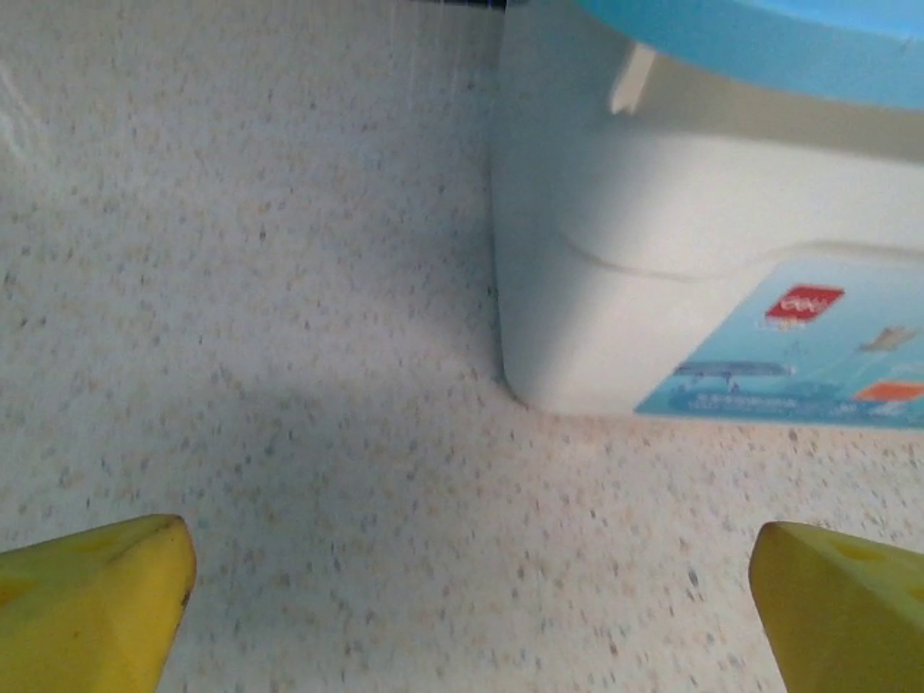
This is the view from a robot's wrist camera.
<question>pointing at the light-blue lid: required horizontal and vertical move
In centimetres, please.</question>
<answer>Shift it 5.3 cm to the right and 7.4 cm up.</answer>
<question>After going 3.9 cm forward, am I still short of the light-blue lid? Answer yes or no.</question>
<answer>No</answer>
